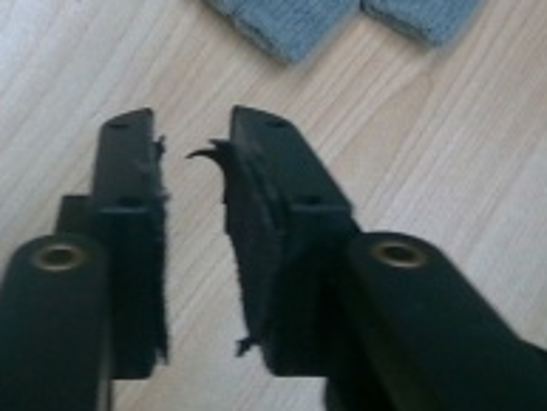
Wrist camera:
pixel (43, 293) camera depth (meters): 0.07
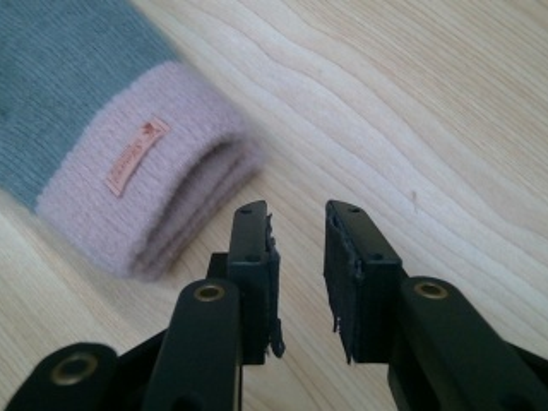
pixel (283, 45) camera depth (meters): 0.19
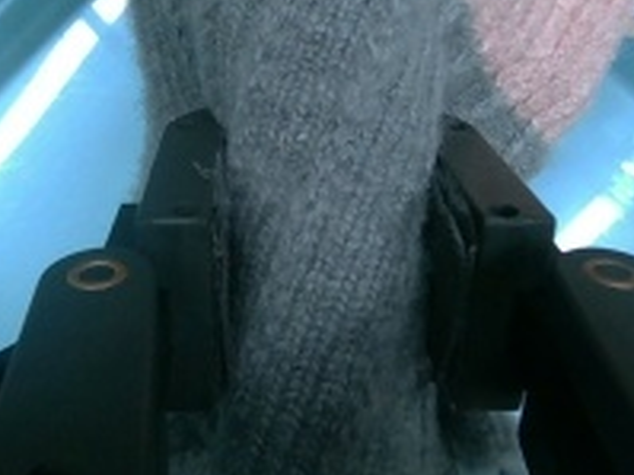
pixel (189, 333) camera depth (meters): 0.08
